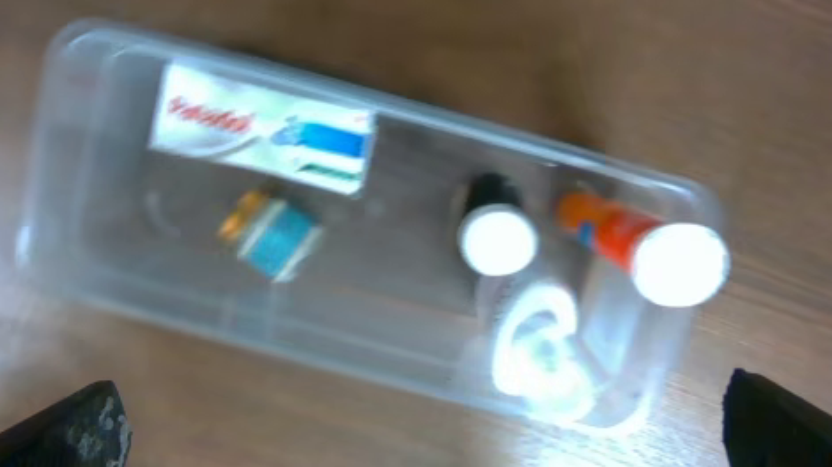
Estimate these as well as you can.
Would carrying the small bottle near (673,255) to the container near (374,319) move it farther from the camera or closer to the camera?
Answer:
farther
Looking at this photo, which direction (right or left) should the gripper shift to line up with the small bottle near (673,255)?
Answer:
right
I'm trying to figure out the layout here. Is the small bottle near (673,255) on the left or the right of the container near (374,319) in the photo?
Answer:
right
